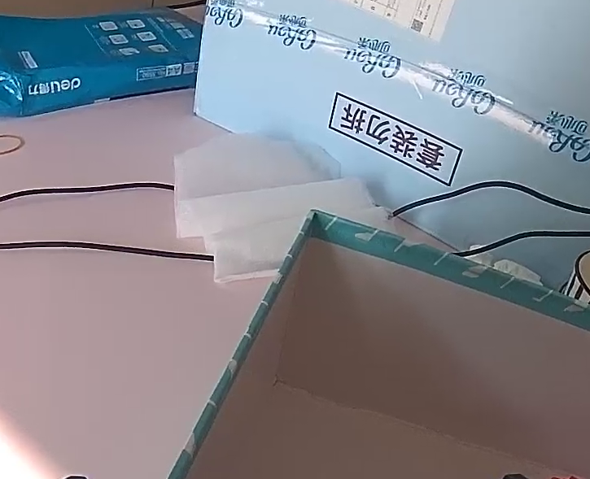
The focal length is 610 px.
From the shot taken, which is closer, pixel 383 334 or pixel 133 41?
pixel 383 334

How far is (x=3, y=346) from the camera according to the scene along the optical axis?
0.326 meters

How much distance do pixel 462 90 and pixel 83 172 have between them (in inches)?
12.62

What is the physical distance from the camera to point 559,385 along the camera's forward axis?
0.285m

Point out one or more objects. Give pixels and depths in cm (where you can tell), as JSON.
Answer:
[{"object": "rubber band", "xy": [2, 145]}, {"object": "black cable", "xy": [52, 245]}, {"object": "blue paper pack", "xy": [76, 56], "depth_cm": 62.6}, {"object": "teal-rimmed open box", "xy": [264, 315], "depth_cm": 22.6}]

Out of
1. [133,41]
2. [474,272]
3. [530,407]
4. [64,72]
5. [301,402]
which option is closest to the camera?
[474,272]

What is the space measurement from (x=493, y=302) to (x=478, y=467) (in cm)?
10.2

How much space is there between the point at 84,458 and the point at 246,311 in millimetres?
150

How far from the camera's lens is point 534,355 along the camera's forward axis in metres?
0.282

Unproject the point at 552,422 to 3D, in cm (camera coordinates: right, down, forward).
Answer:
(14.1, 9.5, 29.8)

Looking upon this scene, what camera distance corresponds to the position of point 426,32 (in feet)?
1.492

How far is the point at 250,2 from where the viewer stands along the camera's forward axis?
0.546m

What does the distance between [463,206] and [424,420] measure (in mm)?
218

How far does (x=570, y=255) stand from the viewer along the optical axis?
0.429 m

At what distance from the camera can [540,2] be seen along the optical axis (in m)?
0.388

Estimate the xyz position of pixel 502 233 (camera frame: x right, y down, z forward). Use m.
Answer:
(0.165, -0.008, 0.467)

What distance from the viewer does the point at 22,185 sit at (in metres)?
0.473

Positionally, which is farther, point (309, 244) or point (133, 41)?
point (133, 41)
